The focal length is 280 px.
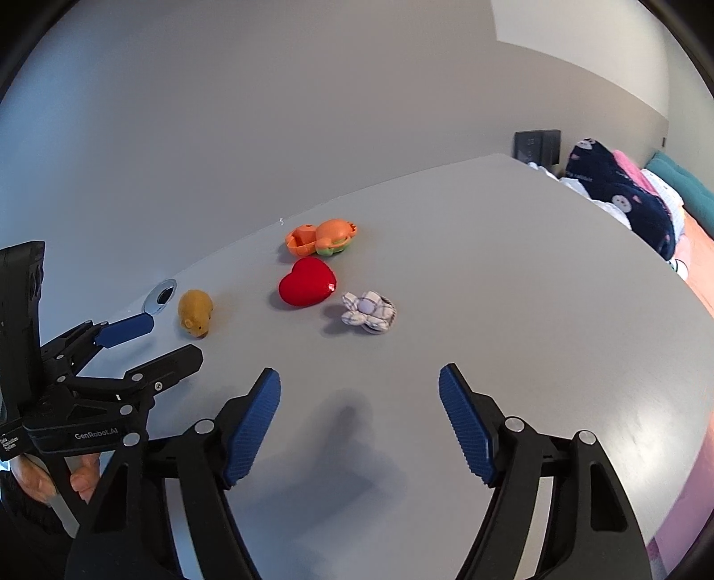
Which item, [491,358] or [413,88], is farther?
[413,88]

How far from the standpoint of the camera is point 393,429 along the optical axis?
0.496 ft

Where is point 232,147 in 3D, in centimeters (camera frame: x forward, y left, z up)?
(24.8, 14.1, 17.2)

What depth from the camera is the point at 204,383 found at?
0.195 metres

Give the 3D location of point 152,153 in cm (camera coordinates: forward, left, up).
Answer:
(20.4, 22.7, 16.3)

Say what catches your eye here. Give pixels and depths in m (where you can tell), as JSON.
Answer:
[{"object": "yellow-brown mouse toy", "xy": [195, 312], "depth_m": 0.212}, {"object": "round metal cable grommet", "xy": [160, 295]}, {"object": "small crumpled checked wad", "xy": [370, 311], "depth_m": 0.201}, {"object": "dark patterned cloth", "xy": [625, 196]}, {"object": "red heart", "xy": [308, 283], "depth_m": 0.217}, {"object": "open shell", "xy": [321, 236], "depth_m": 0.248}]

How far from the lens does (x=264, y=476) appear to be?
0.462ft

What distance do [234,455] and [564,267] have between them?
0.281m

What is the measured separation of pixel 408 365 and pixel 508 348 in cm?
7.3

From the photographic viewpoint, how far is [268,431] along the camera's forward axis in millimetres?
162

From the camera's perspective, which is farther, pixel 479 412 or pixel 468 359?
pixel 468 359

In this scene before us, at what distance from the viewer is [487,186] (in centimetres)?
31.5

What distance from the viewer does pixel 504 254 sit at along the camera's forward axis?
228 mm

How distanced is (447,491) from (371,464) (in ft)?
0.156

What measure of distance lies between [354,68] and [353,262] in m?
0.235

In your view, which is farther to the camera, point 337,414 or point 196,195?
point 196,195

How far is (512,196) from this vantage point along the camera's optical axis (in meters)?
0.292

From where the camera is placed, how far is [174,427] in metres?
0.169
